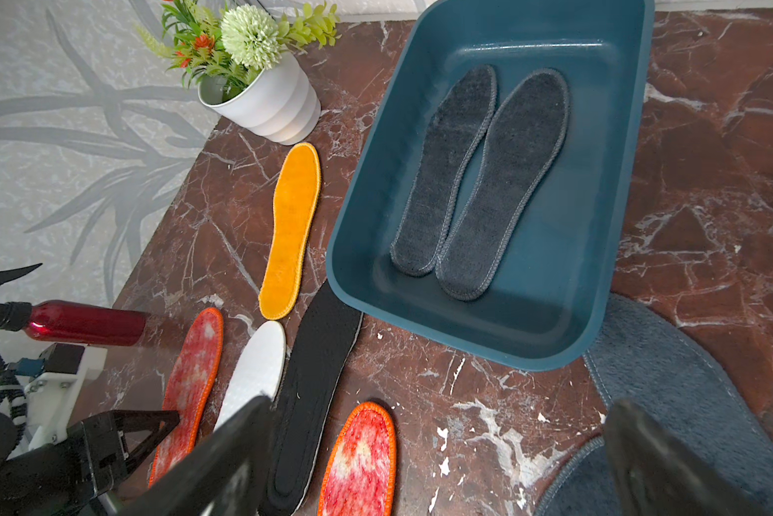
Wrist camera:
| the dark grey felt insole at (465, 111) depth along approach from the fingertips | 13.8 in |
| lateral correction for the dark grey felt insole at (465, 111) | Right |
